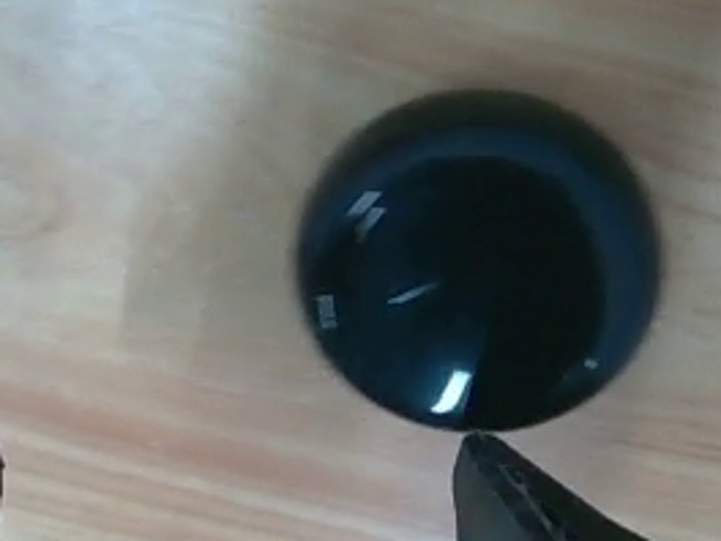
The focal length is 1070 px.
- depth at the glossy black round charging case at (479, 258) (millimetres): 146
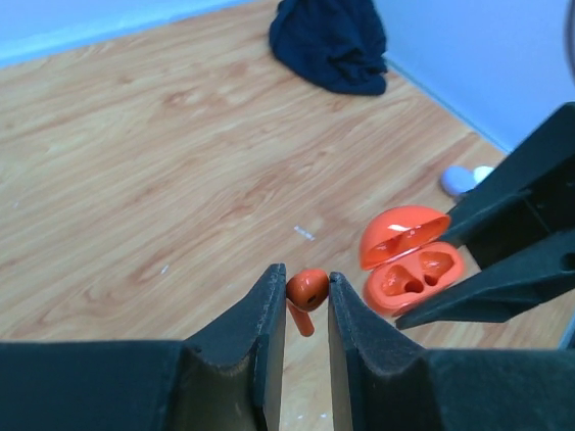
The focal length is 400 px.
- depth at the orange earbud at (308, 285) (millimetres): 138
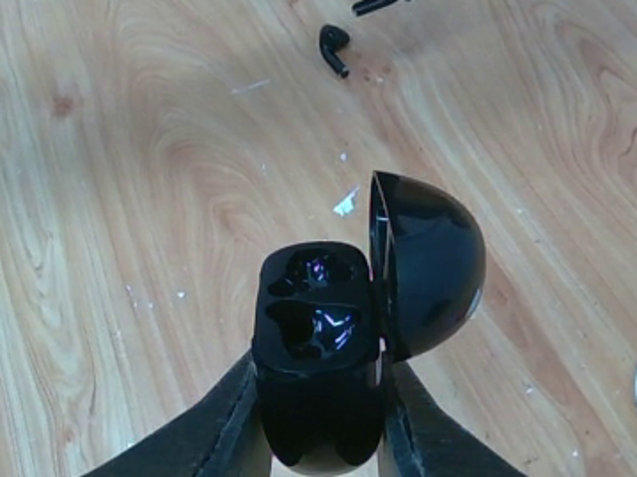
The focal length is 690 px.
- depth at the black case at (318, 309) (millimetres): 119
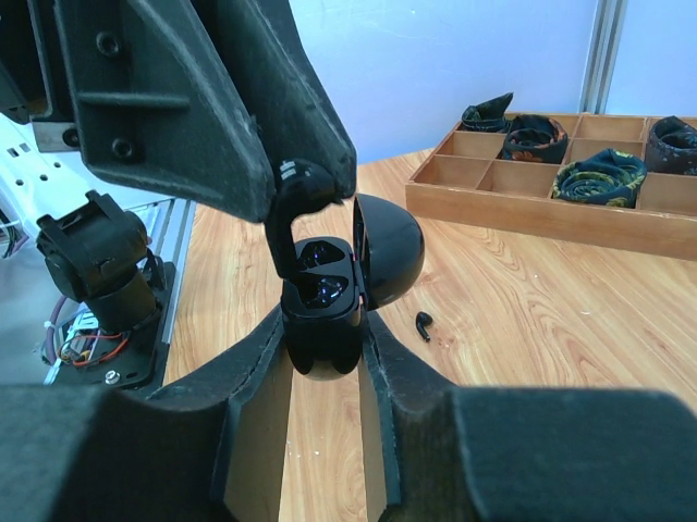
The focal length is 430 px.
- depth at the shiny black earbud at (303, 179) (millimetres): 94
